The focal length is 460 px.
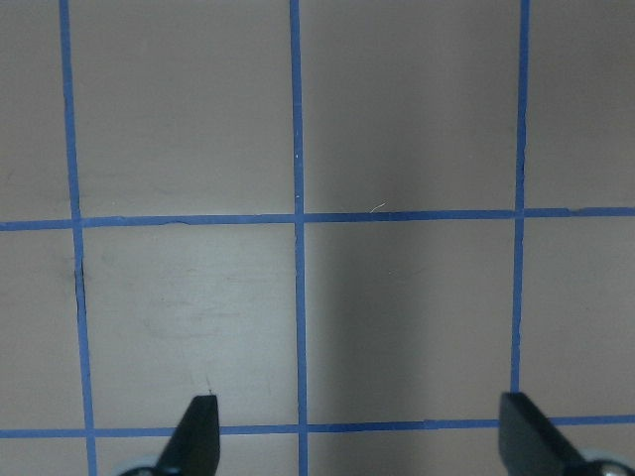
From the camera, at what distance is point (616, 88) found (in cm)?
49.2

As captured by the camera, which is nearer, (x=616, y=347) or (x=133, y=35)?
(x=133, y=35)

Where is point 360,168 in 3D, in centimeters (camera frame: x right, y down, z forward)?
(4.2, -7.5, 49.6)

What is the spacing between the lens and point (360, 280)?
0.51 metres

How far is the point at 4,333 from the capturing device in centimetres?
50.6

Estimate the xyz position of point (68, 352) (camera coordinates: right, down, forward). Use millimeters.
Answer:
(-281, 128, 509)

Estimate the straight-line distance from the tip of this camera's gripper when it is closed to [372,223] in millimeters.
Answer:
352

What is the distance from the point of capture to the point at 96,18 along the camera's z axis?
47.8 cm

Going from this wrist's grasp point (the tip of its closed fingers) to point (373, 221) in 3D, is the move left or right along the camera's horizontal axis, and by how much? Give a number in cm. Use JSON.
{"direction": "right", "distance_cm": 4.4}

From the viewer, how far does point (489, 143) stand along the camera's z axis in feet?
1.63

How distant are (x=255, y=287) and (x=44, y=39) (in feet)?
1.13

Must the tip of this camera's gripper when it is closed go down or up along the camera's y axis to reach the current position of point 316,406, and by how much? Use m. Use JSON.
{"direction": "down", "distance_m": 0.133}

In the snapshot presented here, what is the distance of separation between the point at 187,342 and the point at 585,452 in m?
0.47

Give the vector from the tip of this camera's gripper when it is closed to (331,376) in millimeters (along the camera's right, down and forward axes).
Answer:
(-1, 98, 355)

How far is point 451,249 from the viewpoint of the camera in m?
0.51

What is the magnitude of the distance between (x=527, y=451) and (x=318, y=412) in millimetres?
421

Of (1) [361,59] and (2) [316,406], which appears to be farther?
(2) [316,406]

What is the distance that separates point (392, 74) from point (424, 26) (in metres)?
0.06

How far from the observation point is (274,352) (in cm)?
51.3

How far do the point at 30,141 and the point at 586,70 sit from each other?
1.970ft

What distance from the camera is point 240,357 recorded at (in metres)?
0.51

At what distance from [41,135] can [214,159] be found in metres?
0.19

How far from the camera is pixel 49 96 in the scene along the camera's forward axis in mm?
485

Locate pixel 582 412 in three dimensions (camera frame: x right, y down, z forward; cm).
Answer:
(29.9, 20.0, 52.3)
